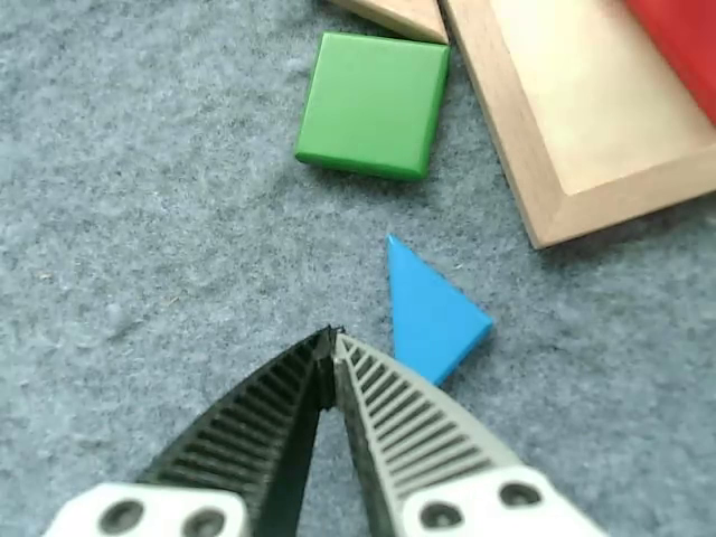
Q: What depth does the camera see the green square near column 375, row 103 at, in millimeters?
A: 132
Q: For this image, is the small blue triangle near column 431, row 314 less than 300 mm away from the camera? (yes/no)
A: yes
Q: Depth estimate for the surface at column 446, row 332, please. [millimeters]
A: 125
